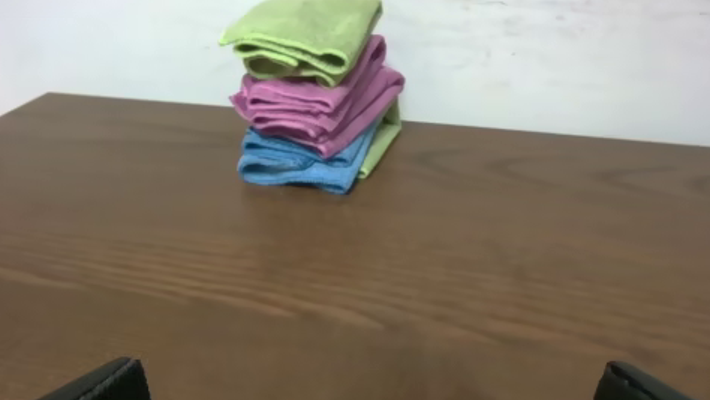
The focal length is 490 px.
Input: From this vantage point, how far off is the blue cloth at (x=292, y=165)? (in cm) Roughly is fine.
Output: 46 centimetres
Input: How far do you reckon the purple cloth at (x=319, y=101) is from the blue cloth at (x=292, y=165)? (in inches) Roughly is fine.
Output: 3 inches
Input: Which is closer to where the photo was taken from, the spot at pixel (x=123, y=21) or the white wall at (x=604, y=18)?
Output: the white wall at (x=604, y=18)
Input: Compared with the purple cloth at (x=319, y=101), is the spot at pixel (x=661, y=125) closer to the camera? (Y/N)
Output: N
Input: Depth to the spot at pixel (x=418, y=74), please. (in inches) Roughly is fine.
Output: 25 inches
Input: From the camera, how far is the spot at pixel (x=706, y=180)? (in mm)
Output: 501 millimetres
